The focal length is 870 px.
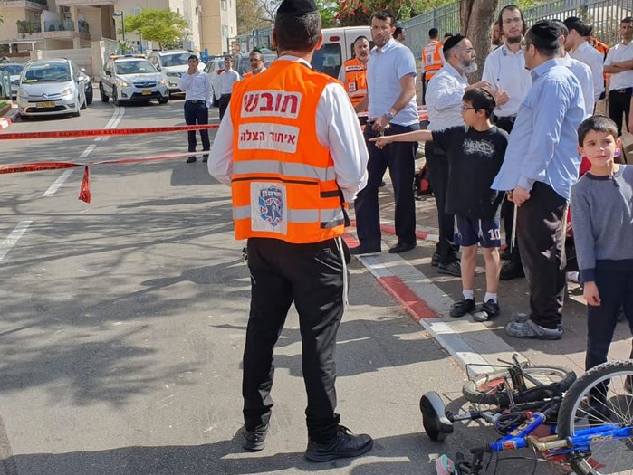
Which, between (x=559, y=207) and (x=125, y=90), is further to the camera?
(x=125, y=90)

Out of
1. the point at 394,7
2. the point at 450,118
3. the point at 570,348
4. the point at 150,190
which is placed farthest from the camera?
the point at 394,7

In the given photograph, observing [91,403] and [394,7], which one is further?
[394,7]

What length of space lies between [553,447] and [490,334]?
86.2 inches

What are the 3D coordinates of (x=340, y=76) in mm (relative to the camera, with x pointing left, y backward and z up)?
(-389, -14790, 2724)

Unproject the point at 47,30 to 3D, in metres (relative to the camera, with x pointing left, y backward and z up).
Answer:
(23.75, -75.76, 18.32)

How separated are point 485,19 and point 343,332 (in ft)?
24.7

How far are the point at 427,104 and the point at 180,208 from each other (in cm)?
469

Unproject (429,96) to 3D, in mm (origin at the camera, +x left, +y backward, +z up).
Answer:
(-945, -7391, 1186)

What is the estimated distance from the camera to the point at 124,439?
175 inches

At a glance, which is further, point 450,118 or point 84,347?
point 450,118

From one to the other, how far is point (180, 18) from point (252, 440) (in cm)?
7143

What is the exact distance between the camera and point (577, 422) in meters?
3.85

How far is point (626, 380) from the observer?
3947 mm

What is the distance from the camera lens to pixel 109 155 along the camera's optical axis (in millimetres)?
16314

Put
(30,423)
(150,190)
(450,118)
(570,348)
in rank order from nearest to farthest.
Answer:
(30,423) → (570,348) → (450,118) → (150,190)

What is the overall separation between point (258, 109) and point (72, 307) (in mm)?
3449

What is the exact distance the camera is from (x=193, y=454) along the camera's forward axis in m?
4.26

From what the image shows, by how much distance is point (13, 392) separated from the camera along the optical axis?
16.7 feet

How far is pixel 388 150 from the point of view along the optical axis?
8.05m

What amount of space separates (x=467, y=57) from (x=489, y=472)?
16.6 ft

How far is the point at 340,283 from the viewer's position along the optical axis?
4.18 metres

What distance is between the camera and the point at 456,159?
21.0 feet
